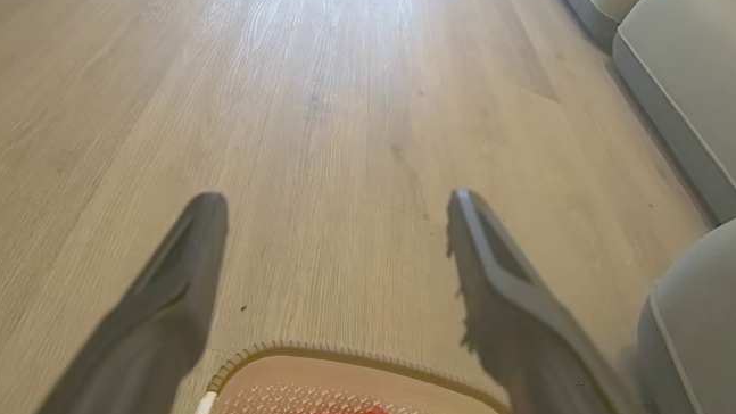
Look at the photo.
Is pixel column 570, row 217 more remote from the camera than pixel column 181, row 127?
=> Yes.
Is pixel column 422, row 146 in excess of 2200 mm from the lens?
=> No.
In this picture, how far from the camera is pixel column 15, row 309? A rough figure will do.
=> 573 mm.
